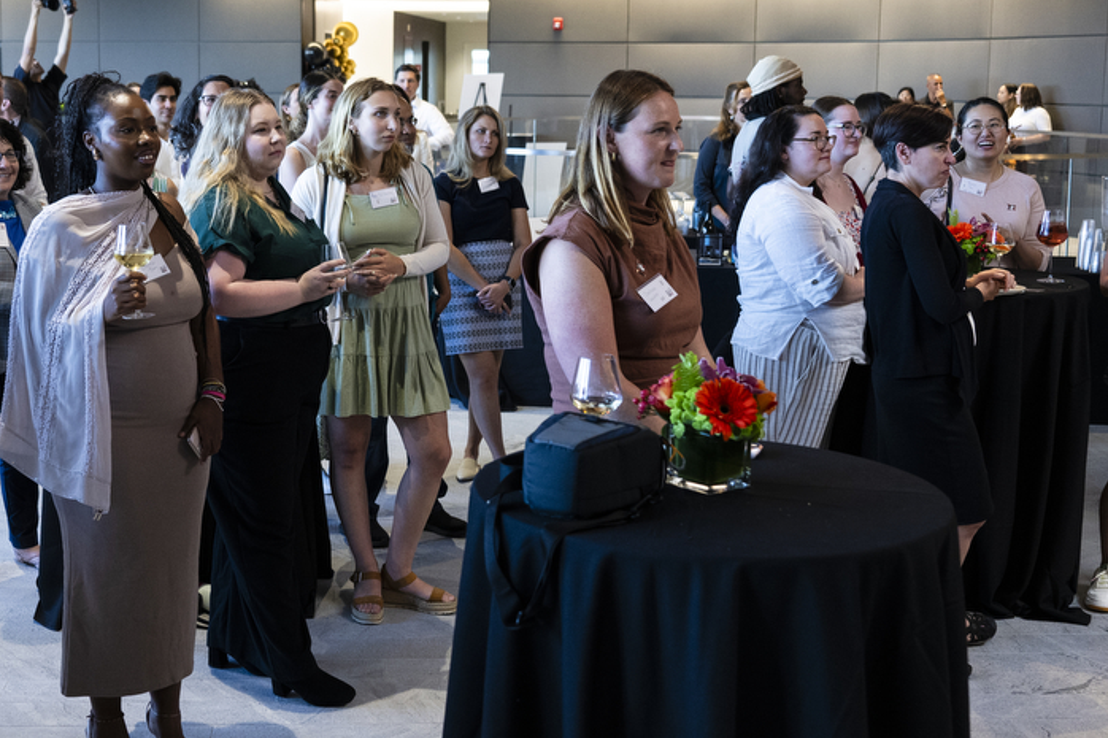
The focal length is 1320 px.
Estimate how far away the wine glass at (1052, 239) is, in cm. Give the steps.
Edge pixels: (1056, 211), (1047, 273)
True span ≈ 22.6 cm
Span in pixels = √((1056 - 1047)² + (273 - 211)²) = 63 px
Depth = focal length × true span / span in pixels = 1320 × 22.6 / 63 = 473.5 cm
